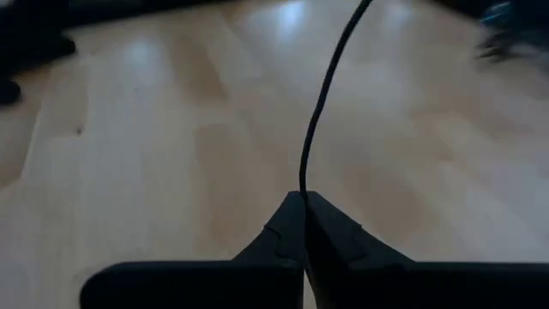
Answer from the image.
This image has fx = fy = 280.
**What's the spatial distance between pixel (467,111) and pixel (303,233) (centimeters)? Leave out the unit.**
24.3

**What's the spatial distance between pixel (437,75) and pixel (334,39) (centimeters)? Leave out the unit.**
12.3

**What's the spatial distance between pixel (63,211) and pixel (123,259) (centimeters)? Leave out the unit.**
6.2

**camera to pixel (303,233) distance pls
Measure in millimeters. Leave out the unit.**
71

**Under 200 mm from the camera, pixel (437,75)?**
No

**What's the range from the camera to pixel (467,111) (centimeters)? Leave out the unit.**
24.3

